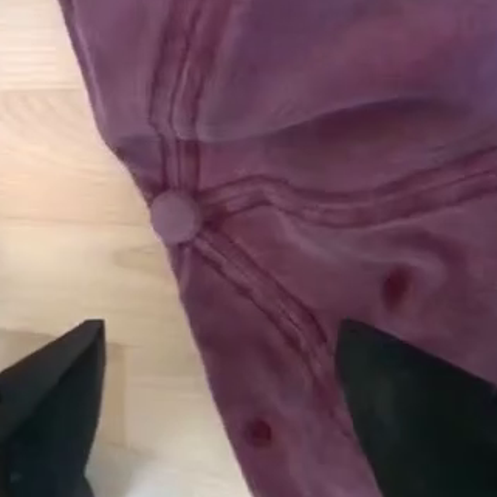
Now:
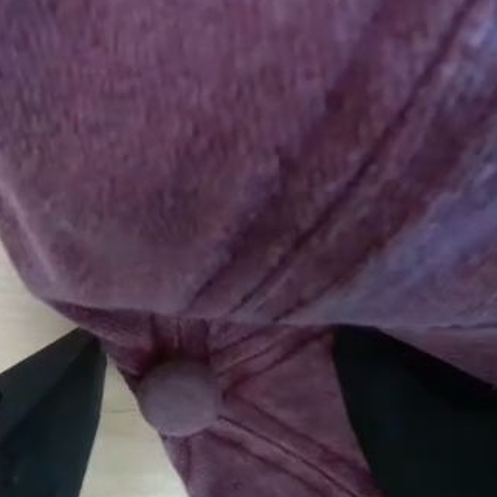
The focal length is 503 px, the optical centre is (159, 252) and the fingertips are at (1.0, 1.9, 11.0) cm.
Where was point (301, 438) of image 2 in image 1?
[262, 274]
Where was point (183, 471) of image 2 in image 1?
[175, 270]
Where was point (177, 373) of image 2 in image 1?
[172, 197]
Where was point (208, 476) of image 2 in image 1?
[192, 279]
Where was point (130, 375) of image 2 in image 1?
[147, 198]
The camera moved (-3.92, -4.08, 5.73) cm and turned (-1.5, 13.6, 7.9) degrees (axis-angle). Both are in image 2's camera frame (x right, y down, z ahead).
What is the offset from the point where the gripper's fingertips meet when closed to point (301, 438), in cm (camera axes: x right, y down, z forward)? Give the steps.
In image 1: (262, 274)
Lens distortion: small
With the camera's turn undone = (262, 274) rotated by (1.5, -13.6, -7.9) degrees = (143, 255)
Parallax in y = 255 - 438 = -183 px
Pixels from centre = 255 - 252 = 3 px
Depth = (focal length * move down - pixels from centre * move ahead) / parallax = (503 * (-4.08) - 3 * 5.73) / (-183) = (-2052.24 - 17.19) / (-183) = -2069.43 / (-183) = 11.3 cm
Right of the camera = (x - centre x) * depth / focal length = (301 - 159) * 11.3 / 503 = 3.2 cm
Down from the camera = (y - centre y) * depth / focal length = (438 - 252) * 11.3 / 503 = 4.2 cm
Offset = (right, down, depth) - fingertips = (3.2, 4.2, 11.3) - (1.0, 1.9, 11.0) = (2.2, 2.3, 0.3) cm
Between the fingers? no
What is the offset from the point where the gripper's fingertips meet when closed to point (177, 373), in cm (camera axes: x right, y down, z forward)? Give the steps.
In image 1: (172, 197)
Lens distortion: small
With the camera's turn undone = (172, 197) rotated by (1.5, -13.6, -7.9) degrees = (42, 189)
Parallax in y = 189 - 373 = -184 px
Pixels from centre = 189 - 252 = -63 px
Depth = (focal length * move down - pixels from centre * move ahead) / parallax = (503 * (-4.08) - (-63) * 5.73) / (-184) = (-2052.24 - (-360.99)) / (-184) = -1691.25 / (-184) = 9.2 cm
Right of the camera = (x - centre x) * depth / focal length = (177 - 159) * 9.2 / 503 = 0.3 cm
Down from the camera = (y - centre y) * depth / focal length = (373 - 252) * 9.2 / 503 = 2.2 cm
Offset = (right, down, depth) - fingertips = (0.3, 2.2, 9.2) - (1.0, 1.9, 11.0) = (-0.7, 0.3, -1.8) cm
Between the fingers? yes
